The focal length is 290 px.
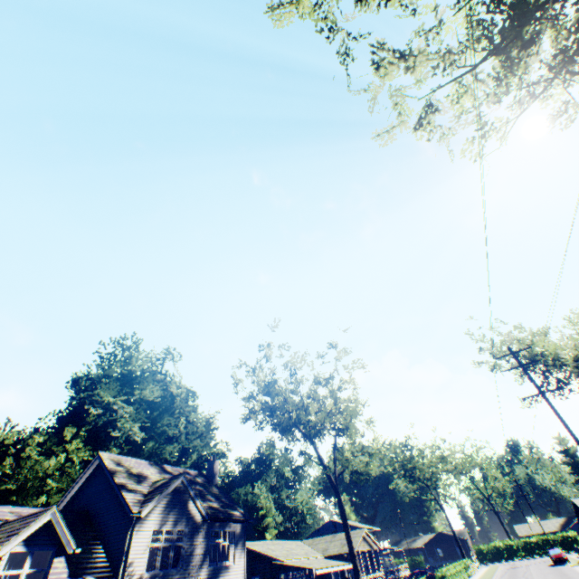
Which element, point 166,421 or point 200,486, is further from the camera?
point 166,421

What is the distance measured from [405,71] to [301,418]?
91.6 ft

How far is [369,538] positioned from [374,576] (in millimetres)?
4064

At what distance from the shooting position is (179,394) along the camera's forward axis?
53594 mm

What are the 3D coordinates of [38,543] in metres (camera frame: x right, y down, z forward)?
(-11.32, 11.44, 13.05)

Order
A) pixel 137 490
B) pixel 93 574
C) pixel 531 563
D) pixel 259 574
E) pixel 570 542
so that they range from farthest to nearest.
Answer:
pixel 570 542, pixel 531 563, pixel 259 574, pixel 137 490, pixel 93 574

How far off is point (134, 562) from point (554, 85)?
3001cm

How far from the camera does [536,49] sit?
762 centimetres

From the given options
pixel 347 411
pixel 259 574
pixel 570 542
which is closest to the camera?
pixel 347 411

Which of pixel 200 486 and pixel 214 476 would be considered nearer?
pixel 200 486

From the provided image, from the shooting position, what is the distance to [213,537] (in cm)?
2389

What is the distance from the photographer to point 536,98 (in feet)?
37.0

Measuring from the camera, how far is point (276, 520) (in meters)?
64.3

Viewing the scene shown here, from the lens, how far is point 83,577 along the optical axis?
14.4 meters

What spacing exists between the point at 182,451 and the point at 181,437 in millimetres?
4862

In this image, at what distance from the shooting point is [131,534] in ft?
53.7

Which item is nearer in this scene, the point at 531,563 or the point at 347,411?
the point at 347,411

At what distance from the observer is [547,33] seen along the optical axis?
7906mm

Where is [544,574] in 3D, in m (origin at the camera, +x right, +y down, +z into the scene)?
(30.07, 33.60, 34.19)

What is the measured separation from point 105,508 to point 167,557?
4.99 m

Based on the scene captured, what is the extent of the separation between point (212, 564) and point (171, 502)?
28.8 ft

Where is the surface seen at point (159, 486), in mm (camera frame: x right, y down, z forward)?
(-8702, 13190, 19406)

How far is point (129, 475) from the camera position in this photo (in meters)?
20.2
